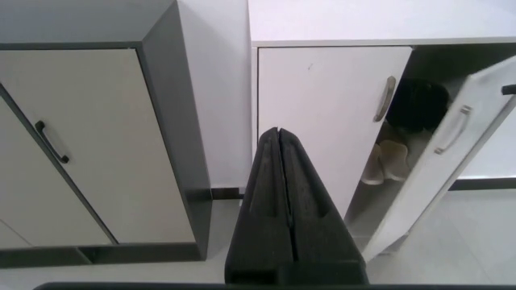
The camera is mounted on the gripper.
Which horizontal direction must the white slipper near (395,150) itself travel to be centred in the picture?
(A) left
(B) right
(A) left
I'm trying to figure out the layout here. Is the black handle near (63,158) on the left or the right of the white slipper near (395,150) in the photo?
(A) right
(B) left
(B) left
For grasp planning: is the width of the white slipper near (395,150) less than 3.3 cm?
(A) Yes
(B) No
(B) No
